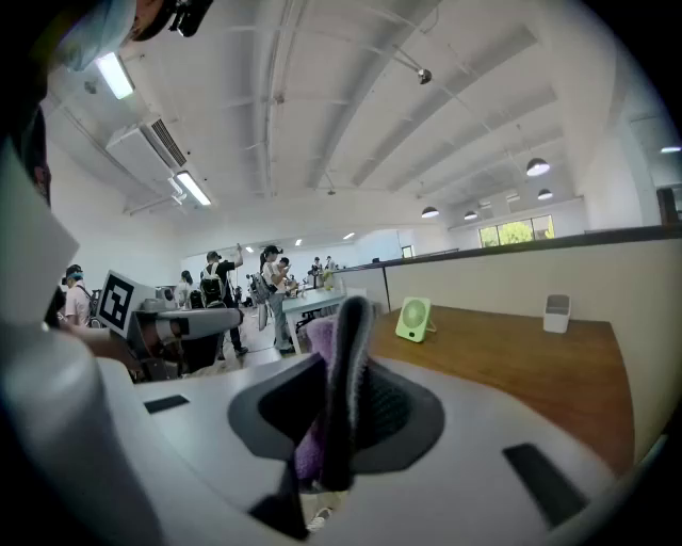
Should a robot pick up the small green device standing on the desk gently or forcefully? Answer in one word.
Gently

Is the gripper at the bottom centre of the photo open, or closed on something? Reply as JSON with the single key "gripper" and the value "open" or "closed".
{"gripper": "closed"}

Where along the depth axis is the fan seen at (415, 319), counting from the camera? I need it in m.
0.57 m

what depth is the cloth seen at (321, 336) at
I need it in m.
0.10 m

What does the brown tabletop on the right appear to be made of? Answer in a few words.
Wood or wood-look laminate

